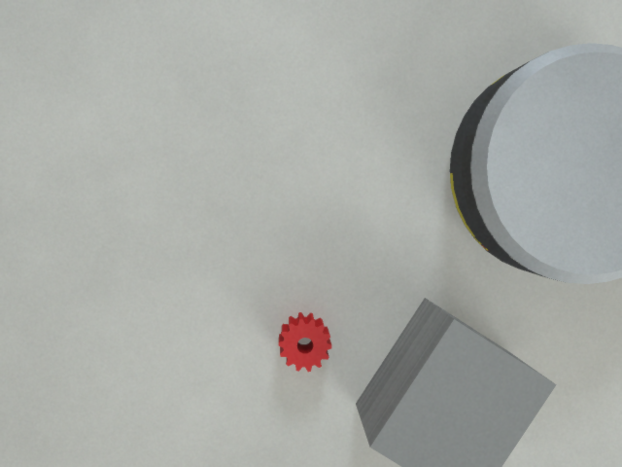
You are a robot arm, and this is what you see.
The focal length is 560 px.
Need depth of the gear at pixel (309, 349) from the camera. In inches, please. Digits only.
9
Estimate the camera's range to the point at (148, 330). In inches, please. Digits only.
9
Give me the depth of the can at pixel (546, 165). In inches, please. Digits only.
8
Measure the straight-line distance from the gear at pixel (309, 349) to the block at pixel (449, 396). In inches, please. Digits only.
2
